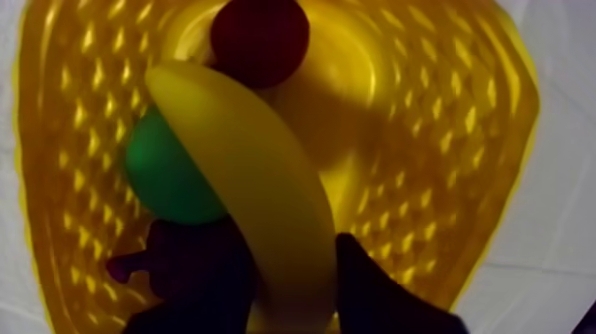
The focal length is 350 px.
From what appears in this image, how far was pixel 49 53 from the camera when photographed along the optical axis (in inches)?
3.12

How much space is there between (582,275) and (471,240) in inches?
15.57

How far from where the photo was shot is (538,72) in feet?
0.705

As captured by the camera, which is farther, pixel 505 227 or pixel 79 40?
pixel 505 227

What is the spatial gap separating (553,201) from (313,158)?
0.248 meters

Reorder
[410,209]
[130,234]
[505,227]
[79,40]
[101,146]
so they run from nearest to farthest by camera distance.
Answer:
[79,40] < [101,146] < [130,234] < [410,209] < [505,227]

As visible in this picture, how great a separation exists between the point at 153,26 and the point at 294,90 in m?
0.083

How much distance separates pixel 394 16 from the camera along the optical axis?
0.146 meters

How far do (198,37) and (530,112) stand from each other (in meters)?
0.157

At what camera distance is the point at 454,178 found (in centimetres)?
15.4

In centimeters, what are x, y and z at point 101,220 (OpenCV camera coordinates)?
(-9.3, 2.4, 13.5)

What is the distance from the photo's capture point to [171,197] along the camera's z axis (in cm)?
14.3

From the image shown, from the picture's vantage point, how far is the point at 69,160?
0.108 meters

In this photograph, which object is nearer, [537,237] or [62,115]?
[62,115]

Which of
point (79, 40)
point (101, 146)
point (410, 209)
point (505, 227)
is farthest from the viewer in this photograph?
point (505, 227)

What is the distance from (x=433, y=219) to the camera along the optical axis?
0.164 m

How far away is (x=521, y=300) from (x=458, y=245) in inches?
11.14

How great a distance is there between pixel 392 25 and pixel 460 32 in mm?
44

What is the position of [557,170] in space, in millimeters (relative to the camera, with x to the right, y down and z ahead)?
(230, 2, 257)

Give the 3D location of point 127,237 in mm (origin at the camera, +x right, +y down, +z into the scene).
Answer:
(-91, 35, 154)

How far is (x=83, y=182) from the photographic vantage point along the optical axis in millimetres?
119

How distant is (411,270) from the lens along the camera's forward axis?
0.566ft

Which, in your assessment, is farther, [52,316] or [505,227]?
[505,227]
